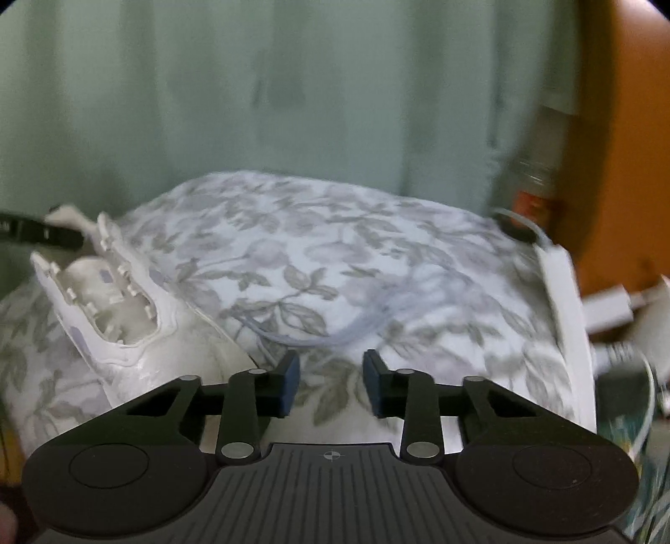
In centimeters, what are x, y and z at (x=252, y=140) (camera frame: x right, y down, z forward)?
(-14.6, -27.2, 52.7)

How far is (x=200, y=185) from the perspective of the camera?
1.778 ft

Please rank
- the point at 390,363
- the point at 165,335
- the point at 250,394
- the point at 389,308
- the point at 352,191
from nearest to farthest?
1. the point at 250,394
2. the point at 165,335
3. the point at 390,363
4. the point at 389,308
5. the point at 352,191

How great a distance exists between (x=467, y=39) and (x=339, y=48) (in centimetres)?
18.6

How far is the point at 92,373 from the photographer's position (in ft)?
0.640

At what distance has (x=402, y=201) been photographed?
18.22 inches

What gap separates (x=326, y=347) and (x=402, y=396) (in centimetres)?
13.6

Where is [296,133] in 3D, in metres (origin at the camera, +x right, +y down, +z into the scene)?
(-0.058, -0.261, 0.486)

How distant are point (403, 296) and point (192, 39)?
22.59 inches

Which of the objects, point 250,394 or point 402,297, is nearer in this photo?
point 250,394

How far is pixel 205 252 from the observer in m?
0.342

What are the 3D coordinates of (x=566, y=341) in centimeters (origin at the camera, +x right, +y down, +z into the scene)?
(20.6, 4.7, 21.5)

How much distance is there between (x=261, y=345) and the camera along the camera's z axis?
23.1 centimetres

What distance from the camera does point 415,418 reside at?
73 millimetres

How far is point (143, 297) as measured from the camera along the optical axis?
169 millimetres

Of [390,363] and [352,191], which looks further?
[352,191]

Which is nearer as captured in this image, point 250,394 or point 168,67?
point 250,394

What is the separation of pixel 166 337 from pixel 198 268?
0.178 meters

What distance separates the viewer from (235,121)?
1.660 ft

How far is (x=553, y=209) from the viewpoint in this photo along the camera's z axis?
34.1cm

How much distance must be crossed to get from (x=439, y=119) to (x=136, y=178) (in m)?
0.525

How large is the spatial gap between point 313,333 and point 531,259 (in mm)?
294

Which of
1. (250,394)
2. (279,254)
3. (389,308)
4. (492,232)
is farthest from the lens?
(492,232)
